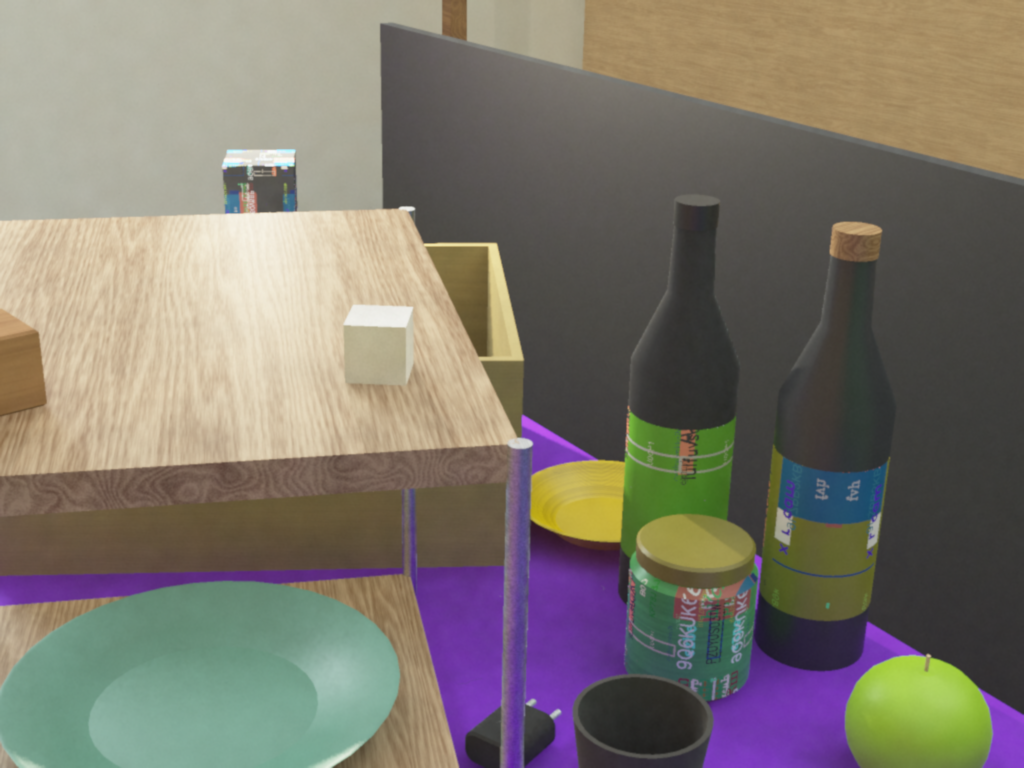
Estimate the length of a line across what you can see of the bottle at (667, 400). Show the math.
Actual size ≈ 7.4 cm
Endpoints: (629, 397), (736, 406)
Size in pixels = √((736 − 629)² + (406 − 397)²) = 107 px
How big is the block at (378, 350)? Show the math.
Actual size ≈ 3.6 cm
Endpoints: (378, 306), (378, 383)
Size in pixels = 383 − 306 = 77 px
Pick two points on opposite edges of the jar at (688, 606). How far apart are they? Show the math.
Actual size ≈ 8.1 cm
Endpoints: (628, 601), (754, 613)
Size in pixels = √((754 − 628)² + (613 − 601)²) = 127 px
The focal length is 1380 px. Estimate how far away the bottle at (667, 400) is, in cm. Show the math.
Distance = focal length × actual size ÷ size in pixels = 1380 × 7.4 ÷ 107 = 95.4 cm
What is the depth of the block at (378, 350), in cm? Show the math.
Distance = focal length × actual size ÷ size in pixels = 1380 × 3.6 ÷ 77 = 64.5 cm
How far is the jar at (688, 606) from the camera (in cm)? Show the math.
Distance = focal length × actual size ÷ size in pixels = 1380 × 8.1 ÷ 127 = 88.0 cm
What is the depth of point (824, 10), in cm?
442.9
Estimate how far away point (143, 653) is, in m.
0.903
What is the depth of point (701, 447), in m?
0.949
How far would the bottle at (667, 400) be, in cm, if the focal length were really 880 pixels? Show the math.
Distance = focal length × actual size ÷ size in pixels = 880 × 7.4 ÷ 107 = 60.9 cm
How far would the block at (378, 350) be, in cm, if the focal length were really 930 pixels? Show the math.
Distance = focal length × actual size ÷ size in pixels = 930 × 3.6 ÷ 77 = 43.5 cm
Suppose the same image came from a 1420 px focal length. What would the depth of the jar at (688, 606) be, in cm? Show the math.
Distance = focal length × actual size ÷ size in pixels = 1420 × 8.1 ÷ 127 = 90.6 cm
